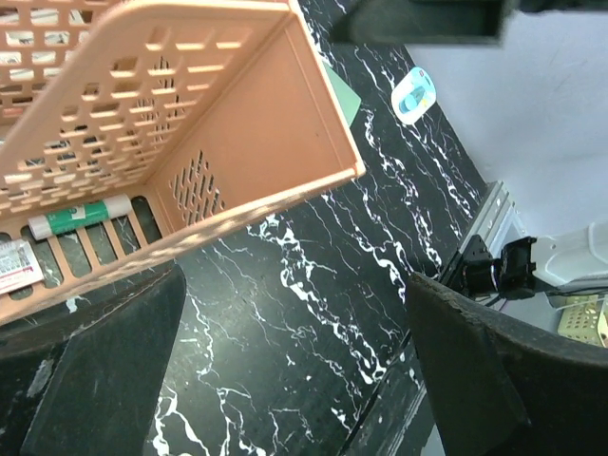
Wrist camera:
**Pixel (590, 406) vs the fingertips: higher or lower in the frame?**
lower

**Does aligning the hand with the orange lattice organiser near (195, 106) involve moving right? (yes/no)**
no

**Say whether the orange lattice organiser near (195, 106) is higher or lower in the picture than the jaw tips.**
higher

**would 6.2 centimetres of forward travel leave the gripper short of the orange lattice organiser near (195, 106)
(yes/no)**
yes

